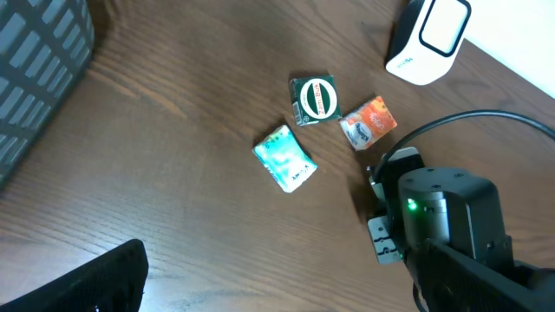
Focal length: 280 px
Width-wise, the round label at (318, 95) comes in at 56mm.
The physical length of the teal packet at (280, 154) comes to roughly 76mm.
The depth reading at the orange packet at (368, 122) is 414mm.
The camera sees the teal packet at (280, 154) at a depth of 360mm.
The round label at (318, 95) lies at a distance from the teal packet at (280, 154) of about 104mm.
